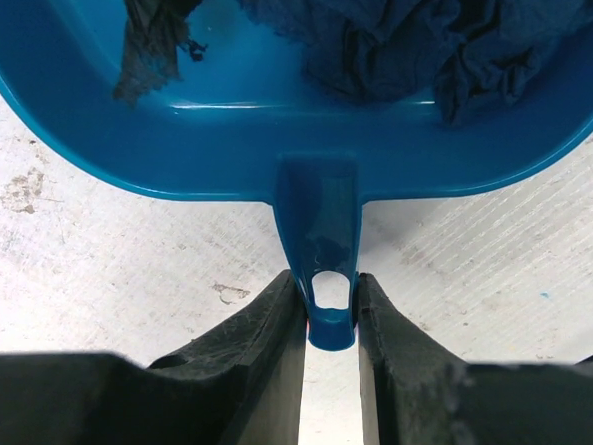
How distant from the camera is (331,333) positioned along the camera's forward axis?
137mm

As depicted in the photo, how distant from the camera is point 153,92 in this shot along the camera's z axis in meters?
0.110

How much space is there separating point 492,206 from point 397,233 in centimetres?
3.5

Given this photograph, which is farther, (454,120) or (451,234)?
(451,234)

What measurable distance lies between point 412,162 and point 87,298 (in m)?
0.151

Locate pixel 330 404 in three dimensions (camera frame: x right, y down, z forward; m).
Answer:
(0.018, 0.094, 0.220)

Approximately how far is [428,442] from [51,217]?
0.160 metres

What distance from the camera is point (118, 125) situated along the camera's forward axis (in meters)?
0.106

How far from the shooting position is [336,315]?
13.4 cm

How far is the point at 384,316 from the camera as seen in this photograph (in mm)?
98

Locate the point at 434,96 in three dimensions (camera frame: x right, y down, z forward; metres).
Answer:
(0.033, -0.030, 0.100)

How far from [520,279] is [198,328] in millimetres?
137

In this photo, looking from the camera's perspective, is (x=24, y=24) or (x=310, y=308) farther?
(x=310, y=308)

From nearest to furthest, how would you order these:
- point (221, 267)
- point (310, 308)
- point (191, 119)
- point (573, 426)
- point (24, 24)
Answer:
point (573, 426) < point (24, 24) < point (191, 119) < point (310, 308) < point (221, 267)

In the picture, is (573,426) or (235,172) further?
(235,172)

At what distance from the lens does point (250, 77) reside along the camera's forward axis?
0.349ft

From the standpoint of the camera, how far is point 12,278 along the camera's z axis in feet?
0.602

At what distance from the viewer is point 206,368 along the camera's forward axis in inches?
2.72

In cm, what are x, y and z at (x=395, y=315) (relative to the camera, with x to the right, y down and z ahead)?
(2.3, 2.2, 9.9)

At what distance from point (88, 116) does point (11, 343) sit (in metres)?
0.156

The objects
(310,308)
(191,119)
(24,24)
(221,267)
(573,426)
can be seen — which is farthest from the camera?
(221,267)

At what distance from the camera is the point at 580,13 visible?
2.91 inches
